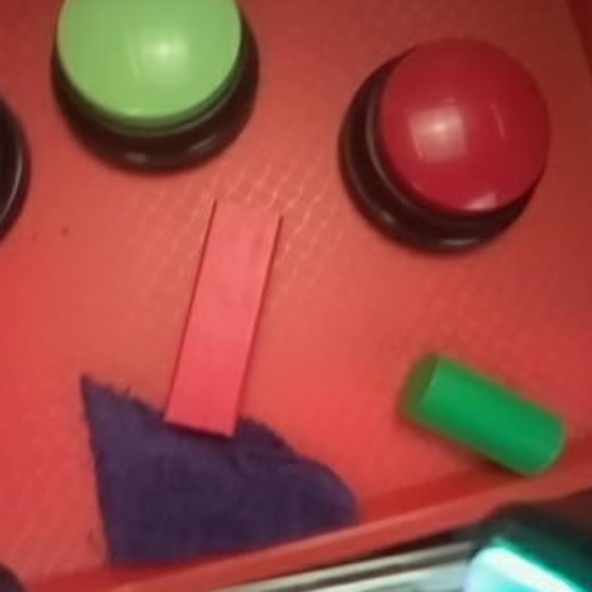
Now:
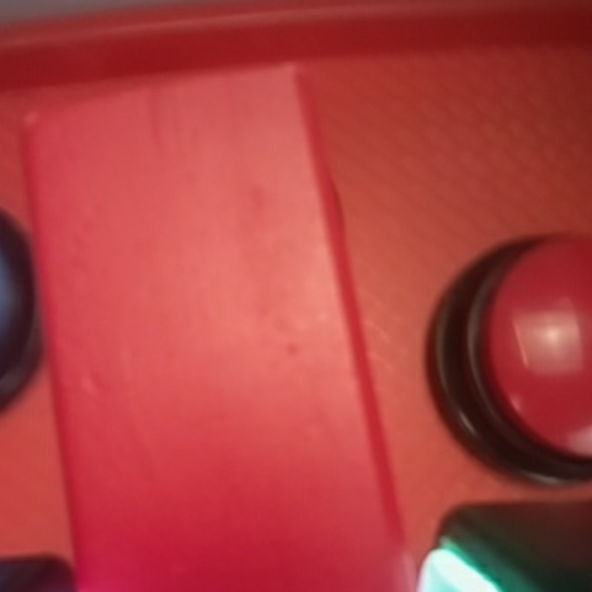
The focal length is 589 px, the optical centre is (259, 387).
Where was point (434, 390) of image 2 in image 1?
[350, 189]
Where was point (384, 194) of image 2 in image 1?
[293, 30]
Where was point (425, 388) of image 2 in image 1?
[343, 188]
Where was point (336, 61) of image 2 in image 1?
out of view
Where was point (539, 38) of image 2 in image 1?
out of view
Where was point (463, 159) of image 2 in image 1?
out of view
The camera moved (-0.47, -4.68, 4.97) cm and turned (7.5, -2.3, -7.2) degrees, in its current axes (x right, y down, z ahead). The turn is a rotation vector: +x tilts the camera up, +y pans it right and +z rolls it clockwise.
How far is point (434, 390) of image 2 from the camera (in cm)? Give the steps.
Match in image 1: (350, 189)
Lens distortion: small
Without the rotation = (350, 189) rotated by (-7.5, 2.3, 7.2) degrees = (390, 284)
Disparity in y = 284 − 390 = -106 px
Pixels from centre = 284 − 387 = -103 px
Depth = (focal length × move down − pixels from centre × move ahead) / disparity = (589 × (-4.68) − (-103) × 4.97) / (-106) = (-2756.52 − (-511.91)) / (-106) = -2244.61 / (-106) = 21.2 cm
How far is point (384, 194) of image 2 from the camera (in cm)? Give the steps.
Match in image 1: (293, 30)
Lens distortion: too large to triangulate
Depth by eye ≈ 21.8 cm
